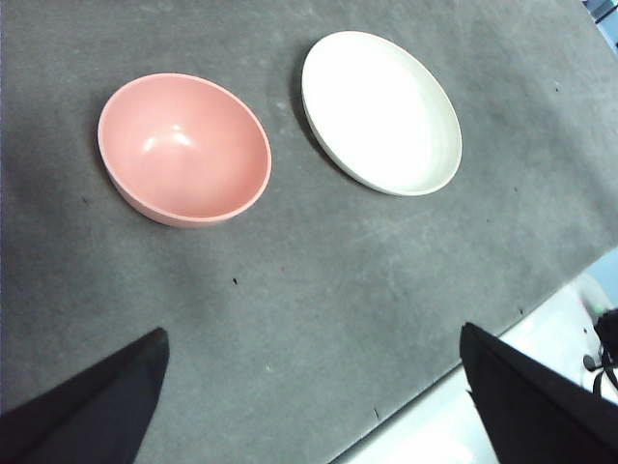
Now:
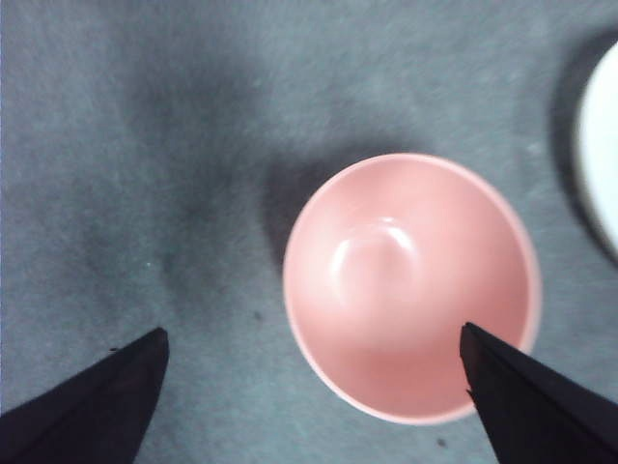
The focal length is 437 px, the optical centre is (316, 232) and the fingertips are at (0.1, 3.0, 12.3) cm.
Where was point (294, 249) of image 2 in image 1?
[104, 128]
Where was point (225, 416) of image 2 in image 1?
[62, 267]
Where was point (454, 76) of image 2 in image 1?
[223, 59]
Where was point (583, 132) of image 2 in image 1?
[302, 89]
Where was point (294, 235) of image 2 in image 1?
[103, 118]
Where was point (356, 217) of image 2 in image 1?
[154, 121]
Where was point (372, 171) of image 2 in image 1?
[161, 84]
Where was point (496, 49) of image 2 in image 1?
[250, 46]
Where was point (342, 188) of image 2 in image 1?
[140, 94]
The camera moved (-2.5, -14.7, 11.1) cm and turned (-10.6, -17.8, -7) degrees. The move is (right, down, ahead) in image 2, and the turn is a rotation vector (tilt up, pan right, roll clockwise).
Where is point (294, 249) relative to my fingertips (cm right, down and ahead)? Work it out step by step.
In image 1: (104, 128)
Lens distortion: small
With the camera's turn undone = (104, 128) rotated by (10.6, 17.8, 7) degrees = (264, 34)
Disparity in y = 34 - 249 = -215 px
Pixels from centre = 34 - 232 = -198 px
Depth = (focal length · move down - pixels from centre · move ahead) / disparity = (437 · (-14.7) - (-198) · 11.1) / (-215) = (-6423.9 - (-2197.8)) / (-215) = -4226.1 / (-215) = 19.7 cm
Right of the camera = (x - centre x) · depth / focal length = (294 - 316) · 19.7 / 437 = -1.0 cm
Down from the camera = (y - centre y) · depth / focal length = (249 - 232) · 19.7 / 437 = 0.8 cm
Offset = (right, down, depth) - fingertips = (-1.0, 0.8, 19.7) - (0.1, 3.0, 12.3) = (-1.1, -2.2, 7.4) cm
Between the fingers? no
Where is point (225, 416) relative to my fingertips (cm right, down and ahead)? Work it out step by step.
In image 1: (62, 267)
Lens distortion: small
With the camera's turn undone = (62, 267) rotated by (10.6, 17.8, 7) degrees = (222, 166)
Disparity in y = 166 - 416 = -250 px
Pixels from centre = 166 - 232 = -66 px
Depth = (focal length · move down - pixels from centre · move ahead) / disparity = (437 · (-14.7) - (-66) · 11.1) / (-250) = (-6423.9 - (-732.6)) / (-250) = -5691.3 / (-250) = 22.8 cm
Right of the camera = (x - centre x) · depth / focal length = (225 - 316) · 22.8 / 437 = -4.7 cm
Down from the camera = (y - centre y) · depth / focal length = (416 - 232) · 22.8 / 437 = 9.6 cm
Offset = (right, down, depth) - fingertips = (-4.7, 9.6, 22.8) - (0.1, 3.0, 12.3) = (-4.8, 6.6, 10.5) cm
Between the fingers? no
